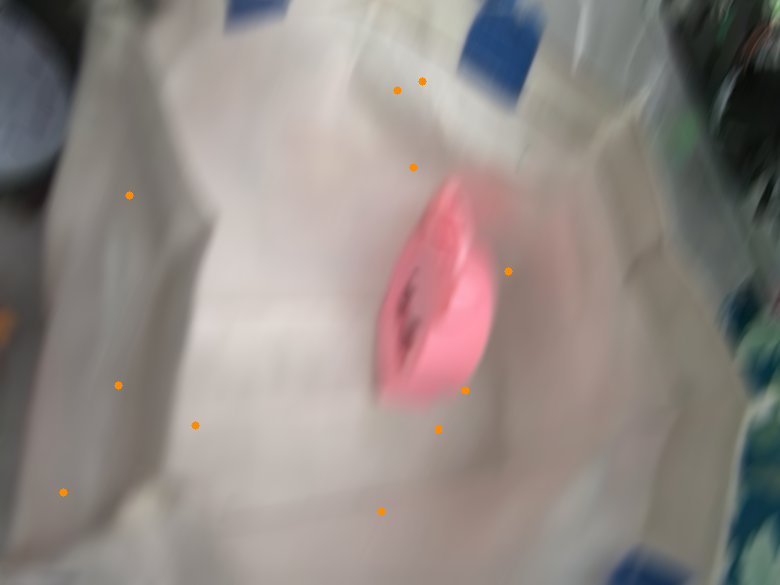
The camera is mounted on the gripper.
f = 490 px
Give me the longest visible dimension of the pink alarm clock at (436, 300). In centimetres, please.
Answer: 12.8 centimetres
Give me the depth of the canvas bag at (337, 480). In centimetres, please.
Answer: 28.1 centimetres
